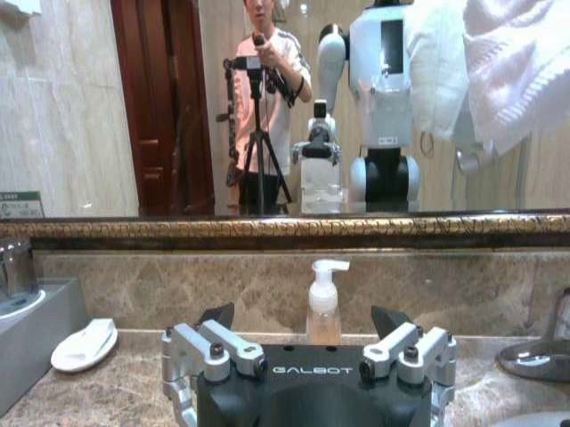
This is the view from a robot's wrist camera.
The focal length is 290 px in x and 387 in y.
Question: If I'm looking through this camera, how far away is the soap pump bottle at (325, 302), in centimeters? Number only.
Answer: 38.8

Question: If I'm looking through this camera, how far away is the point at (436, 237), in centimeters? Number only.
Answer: 45.7

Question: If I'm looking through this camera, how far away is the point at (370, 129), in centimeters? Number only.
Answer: 100.1

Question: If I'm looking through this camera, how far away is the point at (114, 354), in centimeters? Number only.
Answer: 49.9

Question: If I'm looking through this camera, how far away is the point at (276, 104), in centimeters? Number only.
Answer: 149.3

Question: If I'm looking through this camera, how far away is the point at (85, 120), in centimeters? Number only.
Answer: 88.4

